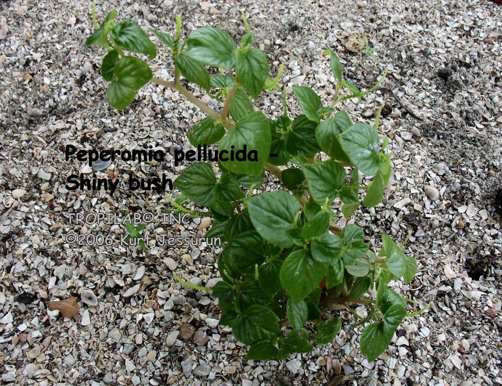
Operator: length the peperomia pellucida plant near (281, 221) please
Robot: 230 millimeters
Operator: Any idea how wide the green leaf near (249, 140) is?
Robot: 23 millimeters
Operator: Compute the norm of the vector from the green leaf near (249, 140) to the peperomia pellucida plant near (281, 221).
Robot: 43 millimeters
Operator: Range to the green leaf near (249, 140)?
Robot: 328 millimeters
